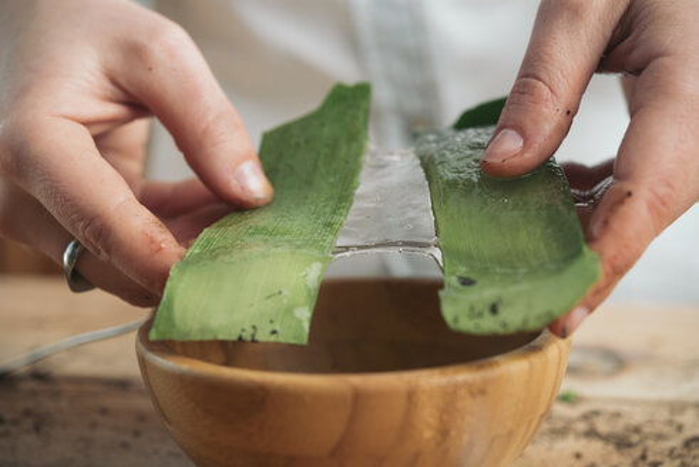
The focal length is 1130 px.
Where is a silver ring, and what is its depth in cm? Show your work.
Location: (71, 269)
Edge pixels: (70, 242), (79, 292)
Size in the image = √((79 - 70)² + (292 - 242)²) = 51 px
Actual size ≈ 2.1 cm
Depth = focal length · actual size / size in the image = 1130 · 2.1 / 51 = 46.5 cm
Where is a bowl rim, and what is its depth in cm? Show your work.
Location: (276, 376)
Edge pixels: (144, 359), (567, 346)
Size in the image = √((567 - 144)² + (359 - 346)²) = 423 px
Actual size ≈ 13.6 cm
Depth = focal length · actual size / size in the image = 1130 · 13.6 / 423 = 36.3 cm
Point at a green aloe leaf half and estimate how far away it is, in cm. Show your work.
Location: (275, 238)
Edge pixels: (204, 338), (369, 87)
Size in the image = √((369 - 204)² + (338 - 87)²) = 300 px
Actual size ≈ 10.4 cm
Depth = focal length · actual size / size in the image = 1130 · 10.4 / 300 = 39.2 cm
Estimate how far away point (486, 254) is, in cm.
37.3
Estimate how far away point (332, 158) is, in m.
0.468
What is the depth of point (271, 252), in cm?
38.5
